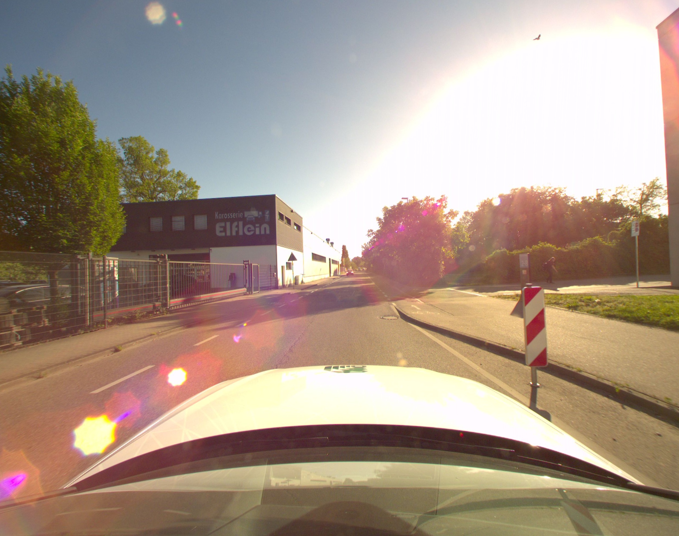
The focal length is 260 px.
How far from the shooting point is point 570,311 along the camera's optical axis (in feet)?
24.9

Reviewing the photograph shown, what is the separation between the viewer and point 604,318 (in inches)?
257

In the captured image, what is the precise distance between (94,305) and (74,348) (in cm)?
369

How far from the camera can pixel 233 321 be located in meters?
8.74

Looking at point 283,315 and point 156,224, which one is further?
point 156,224

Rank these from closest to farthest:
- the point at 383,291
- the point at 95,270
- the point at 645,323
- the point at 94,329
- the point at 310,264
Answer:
the point at 645,323 → the point at 94,329 → the point at 95,270 → the point at 383,291 → the point at 310,264

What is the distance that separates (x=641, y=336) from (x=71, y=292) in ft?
42.3

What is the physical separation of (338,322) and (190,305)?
9.24 metres

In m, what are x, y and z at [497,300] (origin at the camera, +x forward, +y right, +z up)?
(10.83, 6.66, -1.37)

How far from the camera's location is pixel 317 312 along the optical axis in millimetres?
9626

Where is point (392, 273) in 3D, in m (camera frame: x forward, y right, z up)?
(38.34, 7.92, -0.81)

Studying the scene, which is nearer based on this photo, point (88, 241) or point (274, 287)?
point (88, 241)

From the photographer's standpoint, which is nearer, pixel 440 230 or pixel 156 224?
pixel 440 230

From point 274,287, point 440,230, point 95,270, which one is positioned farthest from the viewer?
point 274,287

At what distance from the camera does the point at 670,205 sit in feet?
36.1

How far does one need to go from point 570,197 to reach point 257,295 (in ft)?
179

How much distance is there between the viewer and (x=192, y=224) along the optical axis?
23565 millimetres

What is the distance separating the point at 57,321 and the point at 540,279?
25973 millimetres

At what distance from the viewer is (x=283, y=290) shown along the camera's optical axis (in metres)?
21.4

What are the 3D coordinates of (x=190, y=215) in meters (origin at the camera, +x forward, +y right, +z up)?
(23.45, -13.41, 4.64)

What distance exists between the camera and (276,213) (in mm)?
22824

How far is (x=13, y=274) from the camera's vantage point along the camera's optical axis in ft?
18.2

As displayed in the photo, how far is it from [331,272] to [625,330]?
57.5 metres
